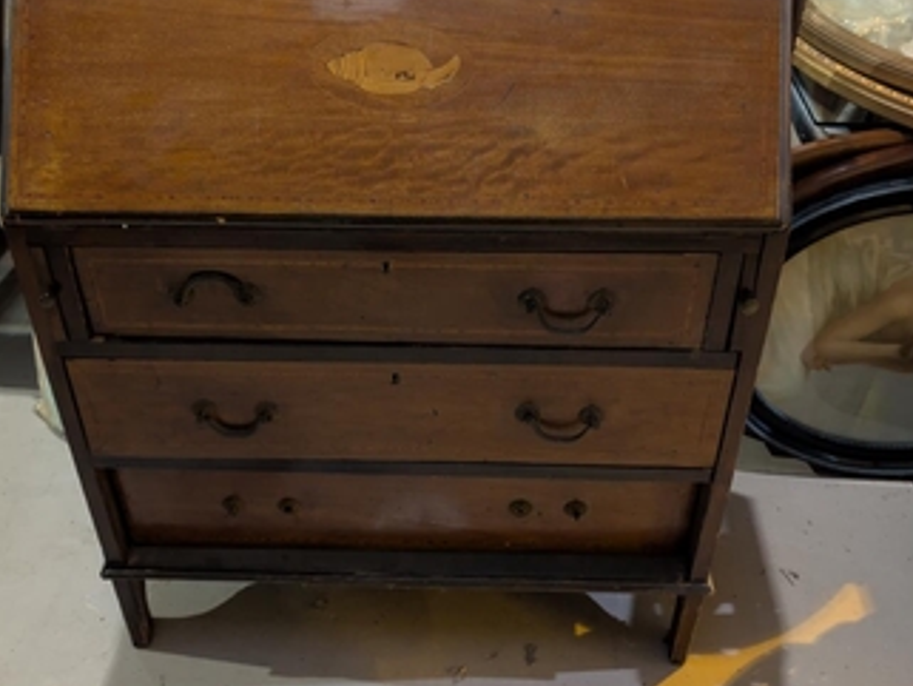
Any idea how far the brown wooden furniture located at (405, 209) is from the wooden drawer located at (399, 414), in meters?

The 3D distance between the brown wooden furniture located at (405, 209) and the wooden drawer located at (399, 414) comes to 0.30 m.

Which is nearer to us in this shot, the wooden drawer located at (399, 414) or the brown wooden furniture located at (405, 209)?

From the camera's viewpoint, the closer of the wooden drawer located at (399, 414) and the brown wooden furniture located at (405, 209) is the brown wooden furniture.

